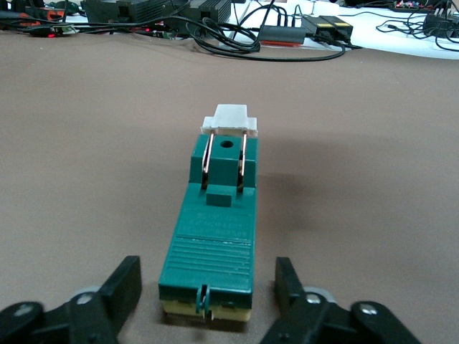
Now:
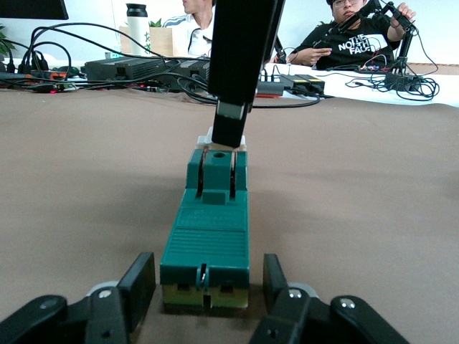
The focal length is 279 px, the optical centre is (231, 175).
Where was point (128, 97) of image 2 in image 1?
[133, 44]
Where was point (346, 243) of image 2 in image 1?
[359, 245]
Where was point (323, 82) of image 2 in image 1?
[350, 27]
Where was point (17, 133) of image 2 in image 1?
[15, 92]
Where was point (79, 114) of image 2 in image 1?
[80, 67]
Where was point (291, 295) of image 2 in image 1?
on the gripper
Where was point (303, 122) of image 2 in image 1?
[323, 81]
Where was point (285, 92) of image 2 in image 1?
[306, 39]
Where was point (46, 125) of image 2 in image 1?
[44, 82]
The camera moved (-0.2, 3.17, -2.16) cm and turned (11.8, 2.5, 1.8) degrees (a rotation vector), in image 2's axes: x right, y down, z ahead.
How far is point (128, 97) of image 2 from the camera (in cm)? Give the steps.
Same point in image 1: (133, 44)
Lens distortion: small
Without the rotation = (133, 44) rotated by (-11.8, -2.5, -1.8) degrees = (123, 110)
Disparity in y = 110 - 97 = 13 px
Pixels from centre = 110 - 175 = -65 px
Depth = (focal length * move down - pixels from centre * move ahead) / disparity = (279 * 3.17 - (-65) * (-2.16)) / 13 = (884.43 - 140.4) / 13 = 744.03 / 13 = 57.2 cm
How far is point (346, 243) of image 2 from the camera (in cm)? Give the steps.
Same point in image 1: (359, 245)
Lens distortion: small
Without the rotation = (359, 245) rotated by (-11.8, -2.5, -1.8) degrees = (357, 304)
Disparity in y = 304 - 243 = 61 px
Pixels from centre = 304 - 175 = 129 px
Depth = (focal length * move down - pixels from centre * move ahead) / disparity = (279 * 3.17 - 129 * (-2.16)) / 61 = (884.43 - (-278.64)) / 61 = 1163.07 / 61 = 19.1 cm
